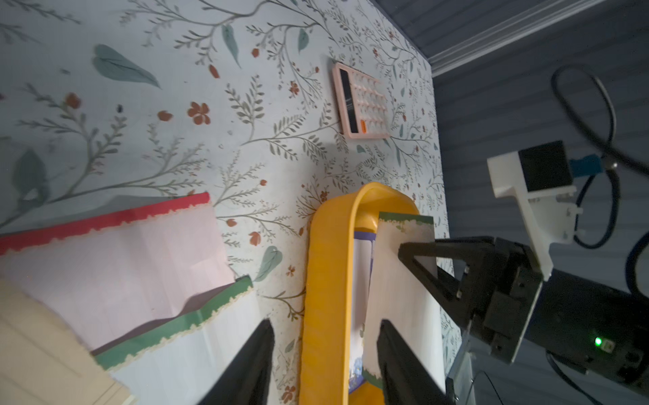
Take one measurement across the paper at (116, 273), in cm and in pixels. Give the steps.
Actual size ≈ 6.3 cm
Endpoints: (103, 215), (129, 331)
Size in pixels = √((129 - 103)² + (331 - 215)²) = 119 px
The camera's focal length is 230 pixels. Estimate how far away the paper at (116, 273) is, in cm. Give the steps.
Distance from the camera = focal length × actual size / size in pixels = 230 × 6.3 / 119 = 12.2 cm
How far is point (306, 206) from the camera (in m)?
0.24
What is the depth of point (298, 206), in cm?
23.2
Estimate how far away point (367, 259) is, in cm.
29.1
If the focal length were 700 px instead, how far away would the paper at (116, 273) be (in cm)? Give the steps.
Distance from the camera = focal length × actual size / size in pixels = 700 × 6.3 / 119 = 37.1 cm
